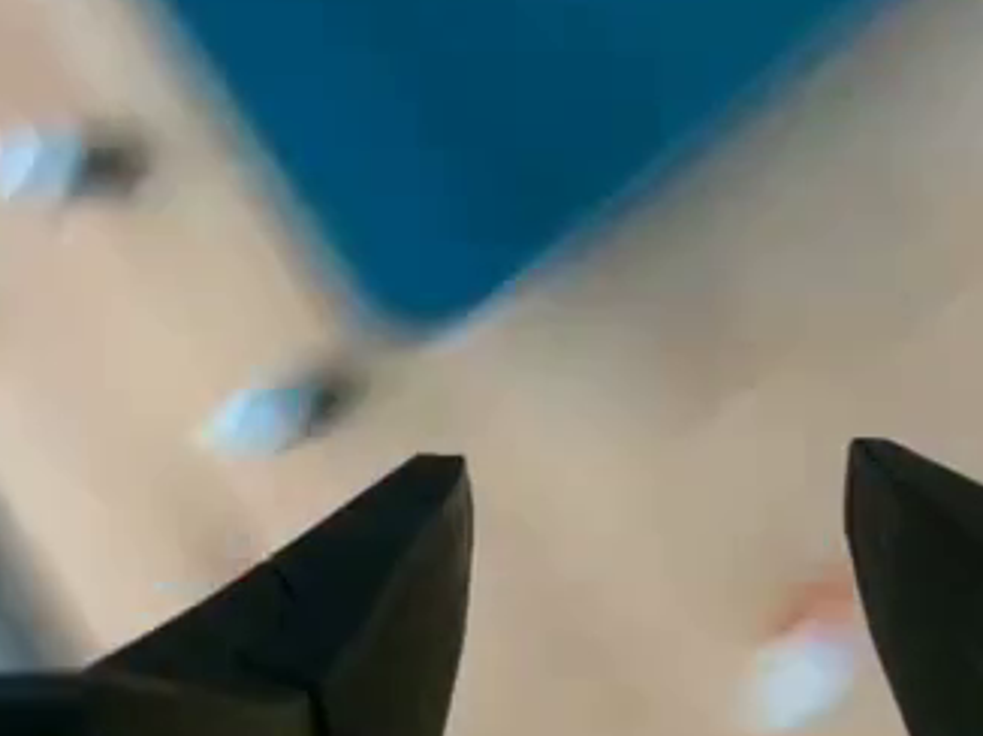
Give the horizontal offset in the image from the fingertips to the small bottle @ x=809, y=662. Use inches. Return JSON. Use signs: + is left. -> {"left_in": -2}
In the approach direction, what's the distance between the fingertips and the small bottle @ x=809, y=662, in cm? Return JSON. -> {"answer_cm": 11}
